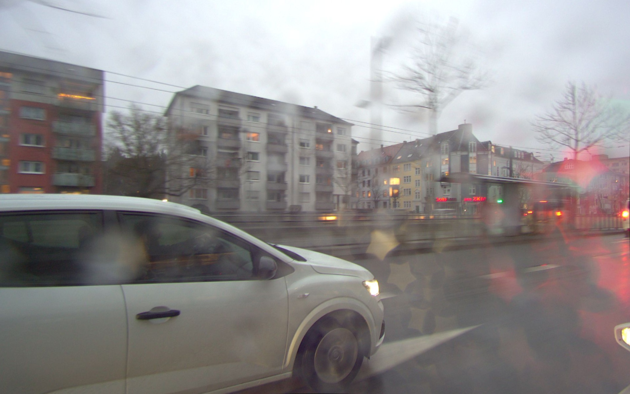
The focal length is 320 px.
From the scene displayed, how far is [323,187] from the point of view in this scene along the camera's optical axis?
50.6m

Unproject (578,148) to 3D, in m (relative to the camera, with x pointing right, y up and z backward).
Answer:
(15.62, 2.94, -19.36)

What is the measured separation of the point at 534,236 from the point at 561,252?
4.50 meters

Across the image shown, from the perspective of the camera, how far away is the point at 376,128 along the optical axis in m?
10.5

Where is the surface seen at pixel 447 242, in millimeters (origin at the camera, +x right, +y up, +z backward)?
(4449, -1405, -11098)

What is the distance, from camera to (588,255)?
9712 mm

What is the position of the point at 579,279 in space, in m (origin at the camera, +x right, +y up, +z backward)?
(5.29, -1.56, -6.52)

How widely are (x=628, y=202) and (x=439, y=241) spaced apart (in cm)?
1414

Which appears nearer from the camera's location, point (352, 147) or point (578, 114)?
point (578, 114)

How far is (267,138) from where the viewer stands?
45.8m

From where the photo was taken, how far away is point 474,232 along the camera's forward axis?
13.0 metres

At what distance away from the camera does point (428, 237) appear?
39.2 feet

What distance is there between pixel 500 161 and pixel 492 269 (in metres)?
82.3

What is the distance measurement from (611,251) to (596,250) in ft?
1.21

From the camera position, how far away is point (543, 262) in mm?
8288

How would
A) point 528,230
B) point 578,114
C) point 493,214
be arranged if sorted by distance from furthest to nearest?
1. point 578,114
2. point 528,230
3. point 493,214

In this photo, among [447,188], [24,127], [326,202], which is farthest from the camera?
[447,188]

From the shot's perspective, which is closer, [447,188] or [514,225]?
[514,225]

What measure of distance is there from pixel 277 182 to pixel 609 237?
37.1 m

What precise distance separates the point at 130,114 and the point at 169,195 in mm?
14170

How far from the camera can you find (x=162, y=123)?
3159 centimetres

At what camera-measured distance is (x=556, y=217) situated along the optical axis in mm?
17731

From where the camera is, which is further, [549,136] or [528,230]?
[549,136]
